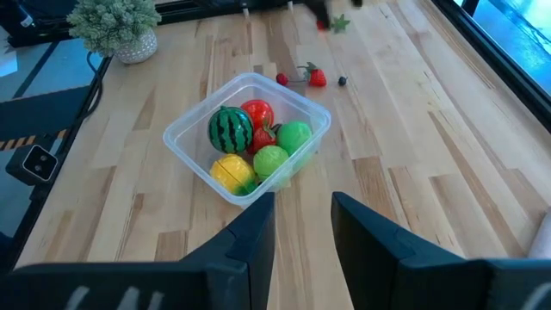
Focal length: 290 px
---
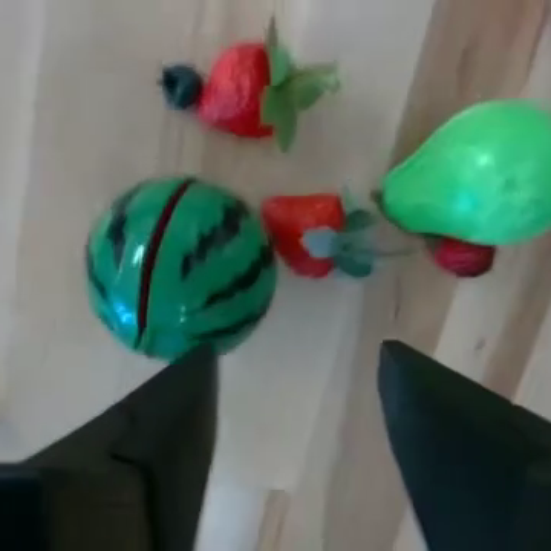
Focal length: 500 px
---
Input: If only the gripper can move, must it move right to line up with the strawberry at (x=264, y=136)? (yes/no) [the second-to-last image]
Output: no
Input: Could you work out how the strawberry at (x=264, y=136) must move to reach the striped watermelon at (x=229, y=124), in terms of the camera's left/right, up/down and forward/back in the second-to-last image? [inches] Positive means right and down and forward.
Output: (-1.8, -0.6, -0.2)
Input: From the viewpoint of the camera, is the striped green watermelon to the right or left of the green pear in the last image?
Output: left
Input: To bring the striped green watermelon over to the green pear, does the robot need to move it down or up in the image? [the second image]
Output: up
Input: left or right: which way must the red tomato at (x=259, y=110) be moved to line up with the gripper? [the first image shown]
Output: right
